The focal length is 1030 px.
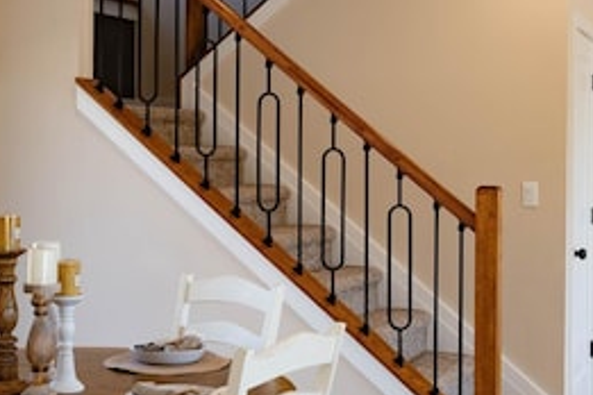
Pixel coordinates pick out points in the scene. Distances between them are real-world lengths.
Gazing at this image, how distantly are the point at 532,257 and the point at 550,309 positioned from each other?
0.25 meters

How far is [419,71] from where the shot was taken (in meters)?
4.86

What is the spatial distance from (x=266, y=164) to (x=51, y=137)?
114cm

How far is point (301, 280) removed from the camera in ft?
13.6

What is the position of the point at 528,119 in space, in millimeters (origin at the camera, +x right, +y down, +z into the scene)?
(1054, -357, 4639)

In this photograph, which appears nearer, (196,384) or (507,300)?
(196,384)

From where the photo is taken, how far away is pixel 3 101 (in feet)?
15.5

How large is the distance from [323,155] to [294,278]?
0.83 metres

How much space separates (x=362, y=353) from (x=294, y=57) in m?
1.71

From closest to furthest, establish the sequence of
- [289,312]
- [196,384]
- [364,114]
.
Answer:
[196,384] < [289,312] < [364,114]

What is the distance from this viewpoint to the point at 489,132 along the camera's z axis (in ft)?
15.5

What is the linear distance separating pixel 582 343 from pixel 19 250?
365 cm

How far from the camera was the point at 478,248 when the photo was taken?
12.7 feet

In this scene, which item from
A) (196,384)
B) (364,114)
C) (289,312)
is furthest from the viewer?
(364,114)

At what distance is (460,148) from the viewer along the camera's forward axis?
480cm

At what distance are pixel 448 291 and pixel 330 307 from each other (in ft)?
3.20

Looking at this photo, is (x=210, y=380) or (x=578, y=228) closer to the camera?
(x=210, y=380)

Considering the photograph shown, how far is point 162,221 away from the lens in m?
4.43

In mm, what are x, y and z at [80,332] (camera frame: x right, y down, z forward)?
(-963, 601, 4623)

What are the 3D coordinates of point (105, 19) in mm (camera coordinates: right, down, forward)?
(-1156, -1082, 6199)

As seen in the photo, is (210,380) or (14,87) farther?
(14,87)

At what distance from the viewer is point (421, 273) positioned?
4.96 meters

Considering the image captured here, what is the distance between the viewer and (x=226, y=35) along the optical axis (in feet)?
17.5
